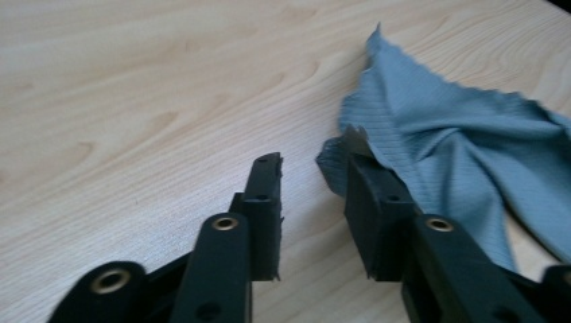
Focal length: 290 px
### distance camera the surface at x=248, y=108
0.198 m

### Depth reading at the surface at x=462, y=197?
0.164 m

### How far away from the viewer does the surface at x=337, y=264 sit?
0.149 m

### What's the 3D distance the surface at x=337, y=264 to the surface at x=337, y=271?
0.003 m

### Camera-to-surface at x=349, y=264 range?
0.150 m

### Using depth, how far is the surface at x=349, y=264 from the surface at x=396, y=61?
0.153 m

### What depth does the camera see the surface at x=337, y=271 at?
0.147 m

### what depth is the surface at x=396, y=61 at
0.218 m

